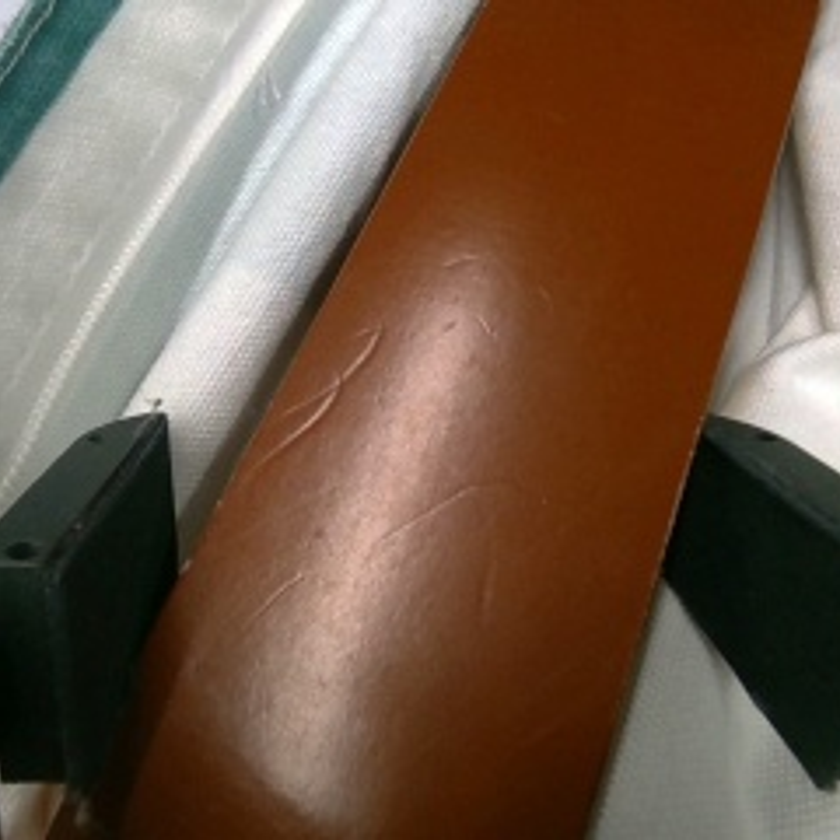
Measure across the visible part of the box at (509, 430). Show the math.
Real size ≈ 4.6 cm
Edges: (291, 370), (679, 478)
Apparent size = √((679 − 291)² + (478 − 370)²) = 403 px
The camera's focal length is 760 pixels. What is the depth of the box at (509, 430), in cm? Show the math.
Depth = focal length × real size ÷ apparent size = 760 × 4.6 ÷ 403 = 8.7 cm
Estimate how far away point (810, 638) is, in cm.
7.1
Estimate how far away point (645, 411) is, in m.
0.080
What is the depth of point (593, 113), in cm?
9.4
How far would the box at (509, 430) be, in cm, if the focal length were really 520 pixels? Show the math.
Depth = focal length × real size ÷ apparent size = 520 × 4.6 ÷ 403 = 5.9 cm
